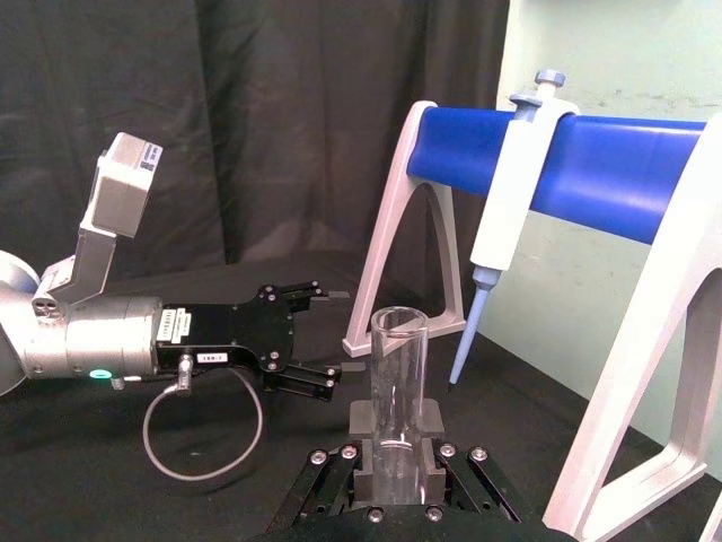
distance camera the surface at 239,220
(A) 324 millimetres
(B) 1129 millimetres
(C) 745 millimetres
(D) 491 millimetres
C
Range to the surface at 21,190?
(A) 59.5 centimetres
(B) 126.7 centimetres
A
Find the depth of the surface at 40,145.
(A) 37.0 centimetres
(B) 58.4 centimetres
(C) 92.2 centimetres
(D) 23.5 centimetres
B
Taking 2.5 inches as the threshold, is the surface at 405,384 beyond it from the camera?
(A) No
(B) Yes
B
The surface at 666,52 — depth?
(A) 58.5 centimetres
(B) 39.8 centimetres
A
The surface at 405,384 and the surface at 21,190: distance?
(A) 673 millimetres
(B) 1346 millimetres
A
